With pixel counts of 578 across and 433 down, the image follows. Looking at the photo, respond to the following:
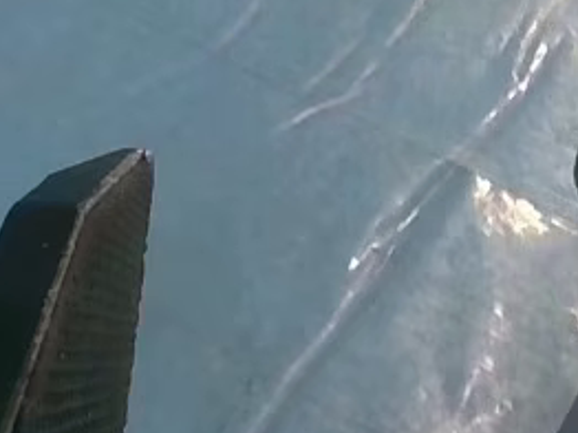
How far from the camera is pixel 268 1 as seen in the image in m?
0.246

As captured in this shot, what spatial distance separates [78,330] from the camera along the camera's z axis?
7.7cm

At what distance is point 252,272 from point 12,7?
0.108 meters

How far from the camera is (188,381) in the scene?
178 millimetres

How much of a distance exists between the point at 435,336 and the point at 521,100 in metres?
0.078

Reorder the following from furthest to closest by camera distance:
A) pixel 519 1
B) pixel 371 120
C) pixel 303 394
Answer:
pixel 519 1
pixel 371 120
pixel 303 394

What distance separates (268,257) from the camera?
196 mm

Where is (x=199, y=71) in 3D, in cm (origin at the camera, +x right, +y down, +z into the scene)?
(-2.4, -3.9, 22.8)

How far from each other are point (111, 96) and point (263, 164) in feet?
0.145

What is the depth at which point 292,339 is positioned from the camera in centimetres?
18.6

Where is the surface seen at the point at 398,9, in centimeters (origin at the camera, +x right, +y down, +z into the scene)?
(3.2, -6.1, 24.9)

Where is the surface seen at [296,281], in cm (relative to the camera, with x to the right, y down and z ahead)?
(0.2, 1.4, 19.4)

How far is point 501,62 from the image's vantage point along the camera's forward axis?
0.787 ft

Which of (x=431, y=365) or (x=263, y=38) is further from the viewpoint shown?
(x=263, y=38)

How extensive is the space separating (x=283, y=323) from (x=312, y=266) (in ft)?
0.052

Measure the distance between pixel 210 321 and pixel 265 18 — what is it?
0.096m

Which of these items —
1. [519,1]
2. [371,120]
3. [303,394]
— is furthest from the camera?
[519,1]

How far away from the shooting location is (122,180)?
0.094 meters

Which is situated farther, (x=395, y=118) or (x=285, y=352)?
(x=395, y=118)

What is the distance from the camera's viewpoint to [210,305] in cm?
18.8

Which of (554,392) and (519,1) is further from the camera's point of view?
(519,1)

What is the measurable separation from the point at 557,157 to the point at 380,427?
0.088 m

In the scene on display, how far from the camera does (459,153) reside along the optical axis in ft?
0.718
